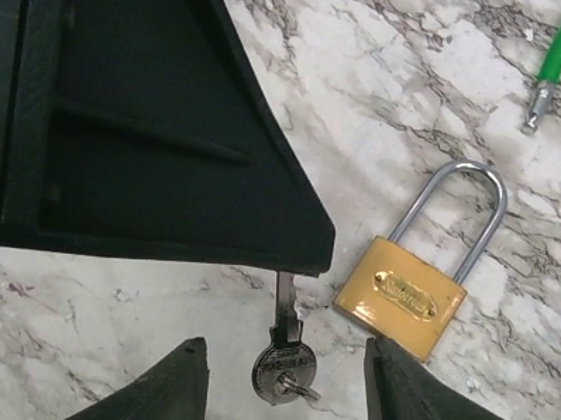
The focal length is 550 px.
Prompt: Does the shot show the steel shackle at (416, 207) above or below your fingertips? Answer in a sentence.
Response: In the shot, the steel shackle at (416, 207) is above the fingertips.

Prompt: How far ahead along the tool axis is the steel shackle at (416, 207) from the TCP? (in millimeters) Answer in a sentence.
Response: To be level with the steel shackle at (416, 207), the gripper must still advance 150 millimeters.

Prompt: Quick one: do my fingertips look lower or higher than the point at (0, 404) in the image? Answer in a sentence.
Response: The fingertips are higher in the image.

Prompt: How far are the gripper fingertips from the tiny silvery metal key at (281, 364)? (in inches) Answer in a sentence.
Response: Right now, the tiny silvery metal key at (281, 364) is 0.2 inches from the gripper tips.

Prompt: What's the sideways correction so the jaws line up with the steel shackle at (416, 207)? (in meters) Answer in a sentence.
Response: The side offset from the fingertips to the steel shackle at (416, 207) works out to 0.066 meters right.

